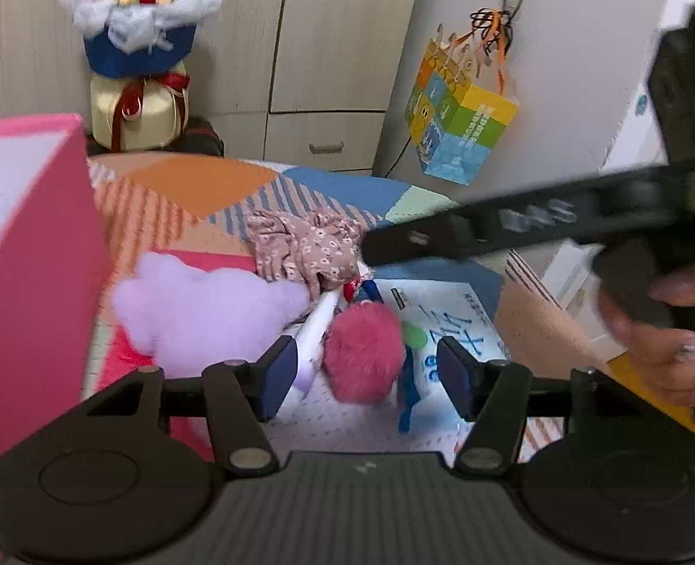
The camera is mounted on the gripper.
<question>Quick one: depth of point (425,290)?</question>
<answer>26.6 centimeters</answer>
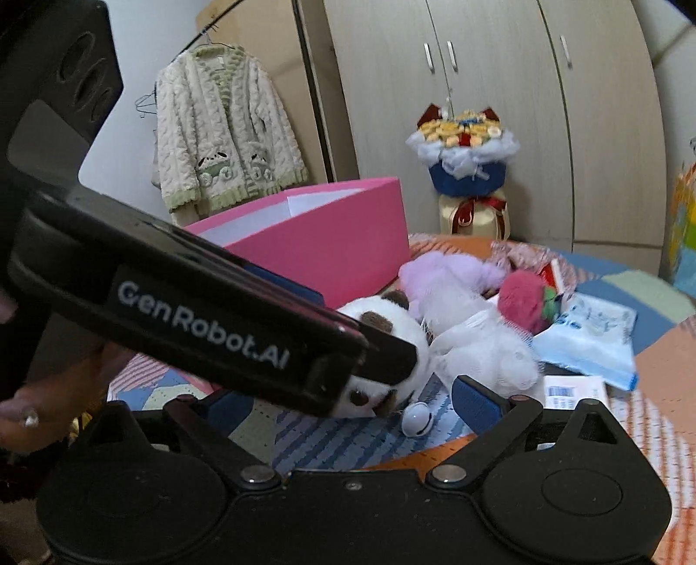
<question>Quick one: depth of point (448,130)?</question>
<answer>65.1 centimeters</answer>
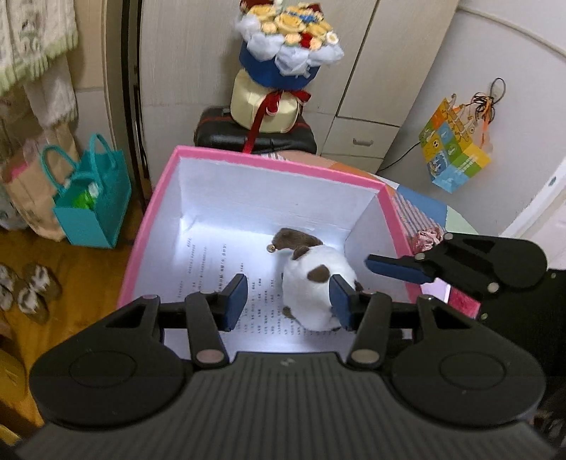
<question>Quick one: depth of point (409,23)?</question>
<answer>65.6 centimeters</answer>
